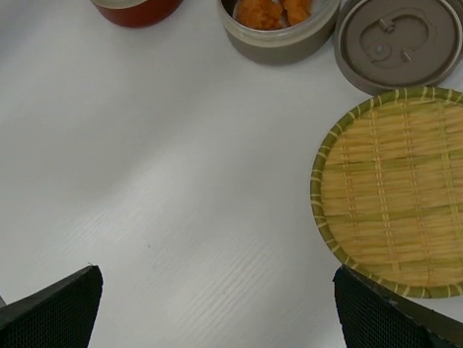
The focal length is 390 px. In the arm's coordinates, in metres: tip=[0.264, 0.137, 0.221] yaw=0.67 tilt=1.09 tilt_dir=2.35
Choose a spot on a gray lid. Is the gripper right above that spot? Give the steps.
Gray lid: pixel (404, 35)
Going straight down, the gripper lands at: (264, 289)
Gap right in the image ≈ 0.137 m
Gap up in the image ≈ 0.233 m
Image right, in the arm's axes = (cos(yaw), sin(yaw)) = (cos(0.67), sin(0.67)) = (0.784, 0.621)
Image up, in the arm's axes = (-sin(yaw), cos(yaw)) = (-0.621, 0.784)
Move = gap right * image right + gap up * image up = 0.137 * (0.784, 0.621) + 0.233 * (-0.621, 0.784) = (-0.037, 0.268) m
Target = tip + move = (0.264, 0.137) + (-0.037, 0.268) = (0.227, 0.405) m
Distance to move = sqrt((-0.037)^2 + 0.268^2) = 0.271 m
Lined up (within 0.02 m)? 0.271 >= 0.02, so no
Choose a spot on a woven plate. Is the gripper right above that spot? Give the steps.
Woven plate: pixel (425, 179)
Going straight down, the gripper lands at: (264, 289)
Gap right in the image ≈ 0.141 m
Gap up in the image ≈ 0.091 m
Image right, in the arm's axes = (cos(yaw), sin(yaw)) = (cos(0.67), sin(0.67)) = (0.784, 0.621)
Image up, in the arm's axes = (-sin(yaw), cos(yaw)) = (-0.621, 0.784)
Move = gap right * image right + gap up * image up = 0.141 * (0.784, 0.621) + 0.091 * (-0.621, 0.784) = (0.054, 0.159) m
Target = tip + move = (0.264, 0.137) + (0.054, 0.159) = (0.318, 0.296) m
Distance to move = sqrt(0.054^2 + 0.159^2) = 0.168 m
Lined up (within 0.02 m)? 0.168 >= 0.02, so no
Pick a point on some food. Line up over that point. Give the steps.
Food: pixel (257, 10)
Going straight down, the gripper lands at: (264, 289)
Gap right in the image ≈ 0.003 m
Gap up in the image ≈ 0.254 m
Image right, in the arm's axes = (cos(yaw), sin(yaw)) = (cos(0.67), sin(0.67)) = (0.784, 0.621)
Image up, in the arm's axes = (-sin(yaw), cos(yaw)) = (-0.621, 0.784)
Move = gap right * image right + gap up * image up = 0.003 * (0.784, 0.621) + 0.254 * (-0.621, 0.784) = (-0.155, 0.201) m
Target = tip + move = (0.264, 0.137) + (-0.155, 0.201) = (0.109, 0.338) m
Distance to move = sqrt((-0.155)^2 + 0.201^2) = 0.254 m
Lined up before the move (within 0.02 m)? 0.254 >= 0.02, so no
